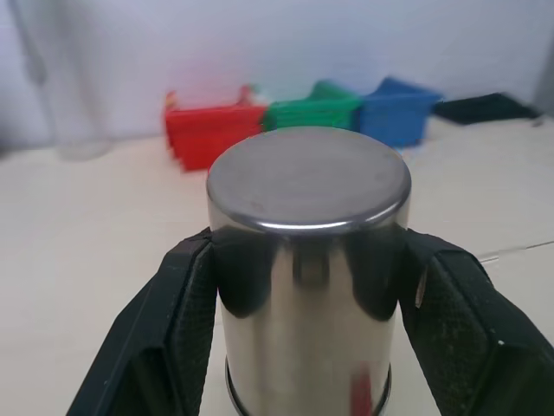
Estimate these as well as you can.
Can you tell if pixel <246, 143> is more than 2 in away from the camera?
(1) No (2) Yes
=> 2
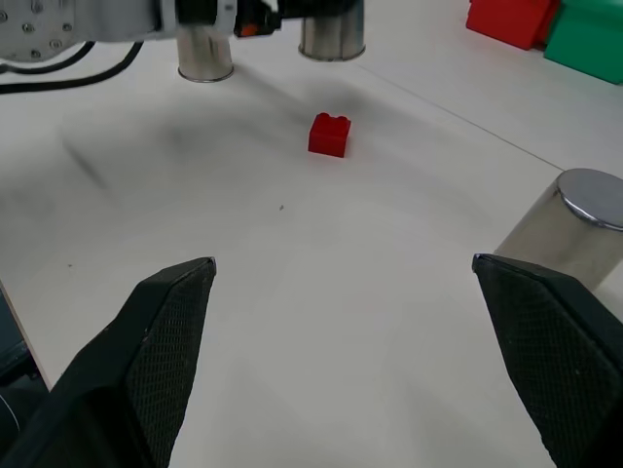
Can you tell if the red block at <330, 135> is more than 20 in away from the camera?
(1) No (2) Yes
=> 1
